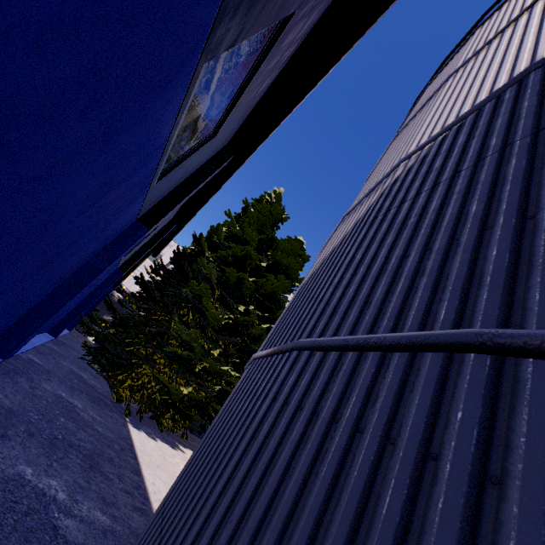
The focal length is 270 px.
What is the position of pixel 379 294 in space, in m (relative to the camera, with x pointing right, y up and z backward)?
(0.79, -0.16, -2.01)

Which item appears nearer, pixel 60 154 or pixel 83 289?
pixel 60 154

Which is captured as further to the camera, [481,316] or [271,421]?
[271,421]

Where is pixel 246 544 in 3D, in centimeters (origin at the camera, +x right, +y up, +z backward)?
(-13, -138, -138)

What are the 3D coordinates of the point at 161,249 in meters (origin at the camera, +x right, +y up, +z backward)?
(-10.69, 2.17, -26.22)

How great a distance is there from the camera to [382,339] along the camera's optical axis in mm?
1572

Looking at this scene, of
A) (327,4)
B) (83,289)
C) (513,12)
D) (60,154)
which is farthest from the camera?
(83,289)

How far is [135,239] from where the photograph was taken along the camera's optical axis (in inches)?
350

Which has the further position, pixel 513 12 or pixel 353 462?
pixel 513 12

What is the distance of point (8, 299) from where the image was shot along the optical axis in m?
5.14

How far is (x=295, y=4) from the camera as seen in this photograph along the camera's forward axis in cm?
456

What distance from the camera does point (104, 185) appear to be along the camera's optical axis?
14.3ft

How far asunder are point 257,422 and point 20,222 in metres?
3.53

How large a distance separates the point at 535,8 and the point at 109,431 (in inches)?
477

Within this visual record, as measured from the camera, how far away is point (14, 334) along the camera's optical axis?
277 inches

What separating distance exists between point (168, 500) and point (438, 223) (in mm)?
3672

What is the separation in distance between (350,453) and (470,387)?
1.99 ft

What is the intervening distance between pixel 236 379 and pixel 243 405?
440 inches

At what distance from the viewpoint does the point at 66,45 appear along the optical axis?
1.83 meters

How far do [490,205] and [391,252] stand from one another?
2.41ft

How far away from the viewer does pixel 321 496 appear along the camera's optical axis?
4.05 feet

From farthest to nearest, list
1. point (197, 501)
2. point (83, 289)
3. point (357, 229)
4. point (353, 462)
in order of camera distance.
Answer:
point (83, 289), point (357, 229), point (197, 501), point (353, 462)

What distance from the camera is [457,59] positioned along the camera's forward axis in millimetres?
6207
